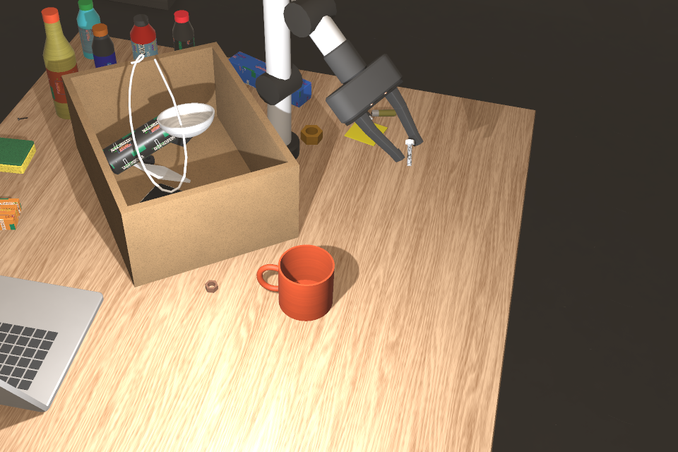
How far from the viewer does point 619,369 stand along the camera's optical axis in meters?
2.232

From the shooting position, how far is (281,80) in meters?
1.586

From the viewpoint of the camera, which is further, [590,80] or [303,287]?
[590,80]

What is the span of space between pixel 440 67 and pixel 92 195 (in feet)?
5.972

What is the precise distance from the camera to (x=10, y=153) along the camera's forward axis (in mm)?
1664

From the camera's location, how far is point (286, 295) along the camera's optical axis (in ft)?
4.623

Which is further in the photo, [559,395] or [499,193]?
[559,395]

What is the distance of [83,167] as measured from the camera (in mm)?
1685

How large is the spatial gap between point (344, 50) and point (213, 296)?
460mm

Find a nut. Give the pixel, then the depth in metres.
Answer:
(311, 135), 1.750 metres

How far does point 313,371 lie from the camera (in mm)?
1364

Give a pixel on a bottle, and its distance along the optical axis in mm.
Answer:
[85,25], 1883 mm

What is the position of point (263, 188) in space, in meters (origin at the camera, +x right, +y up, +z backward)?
(-0.125, 0.061, -1.454)

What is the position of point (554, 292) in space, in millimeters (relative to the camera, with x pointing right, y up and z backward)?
(591, -182, -2411)

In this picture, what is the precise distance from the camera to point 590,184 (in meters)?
2.740

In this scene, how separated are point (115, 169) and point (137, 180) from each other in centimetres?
8.3

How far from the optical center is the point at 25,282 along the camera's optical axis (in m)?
1.454

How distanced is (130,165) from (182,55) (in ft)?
0.804

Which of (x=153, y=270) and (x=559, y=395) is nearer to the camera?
(x=153, y=270)
